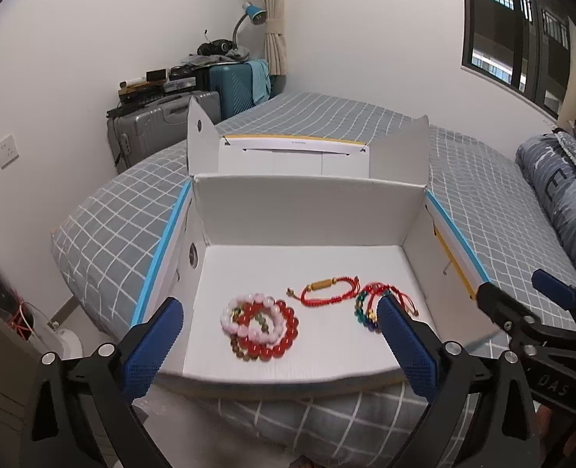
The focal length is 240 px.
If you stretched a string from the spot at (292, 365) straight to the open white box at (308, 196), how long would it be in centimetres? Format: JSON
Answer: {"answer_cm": 20.8}
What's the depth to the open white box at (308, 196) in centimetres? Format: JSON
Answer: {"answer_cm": 31.2}
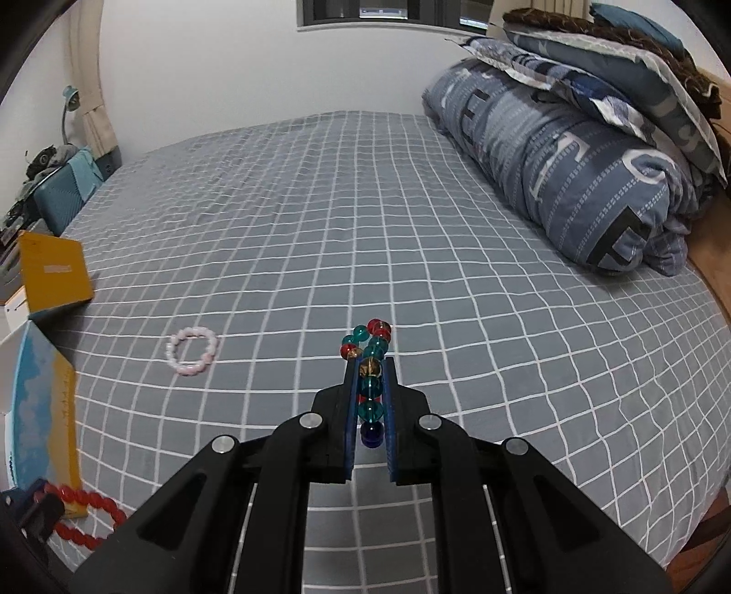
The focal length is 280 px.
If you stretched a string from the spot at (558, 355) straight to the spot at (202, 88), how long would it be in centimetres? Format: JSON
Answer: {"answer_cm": 132.5}
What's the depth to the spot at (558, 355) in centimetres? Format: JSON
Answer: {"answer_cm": 25.8}
